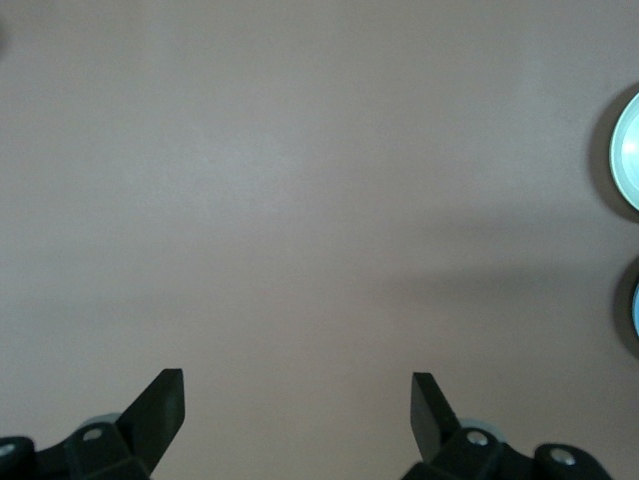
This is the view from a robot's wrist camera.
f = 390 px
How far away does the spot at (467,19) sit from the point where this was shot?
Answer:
Roughly 20.1 in
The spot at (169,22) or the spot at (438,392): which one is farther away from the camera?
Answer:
The spot at (169,22)
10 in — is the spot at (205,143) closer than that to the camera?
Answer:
No
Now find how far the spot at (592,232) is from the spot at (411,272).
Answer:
Roughly 9.9 in
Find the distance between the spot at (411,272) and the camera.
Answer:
Roughly 21.9 in
